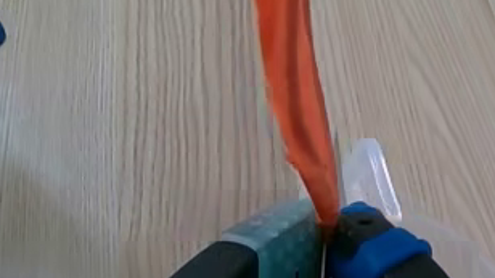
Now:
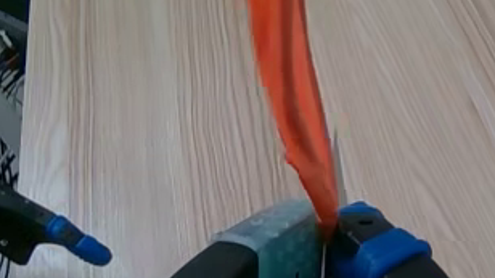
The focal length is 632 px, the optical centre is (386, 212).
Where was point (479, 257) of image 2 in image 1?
[480, 168]
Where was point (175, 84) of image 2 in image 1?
out of view
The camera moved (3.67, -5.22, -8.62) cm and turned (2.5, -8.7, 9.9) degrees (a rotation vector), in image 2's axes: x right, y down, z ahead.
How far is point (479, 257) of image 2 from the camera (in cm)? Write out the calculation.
Same point in image 1: (480, 168)
Lens distortion: small
Without the rotation = (480, 168) rotated by (-2.5, 8.7, -9.9) degrees = (573, 170)
Parallax in x = 573 - 479 = 94 px
Pixels from centre = 573 - 386 = 187 px
Depth = (focal length * move right - pixels from centre * move ahead) / parallax = (632 * 3.67 - 187 * (-8.62)) / 94 = (2319.44 - (-1611.94)) / 94 = 3931.38 / 94 = 41.8 cm
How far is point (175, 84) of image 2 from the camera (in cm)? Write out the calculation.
Same point in image 1: out of view, so can't triangulate
Depth by eye: about 51.7 cm
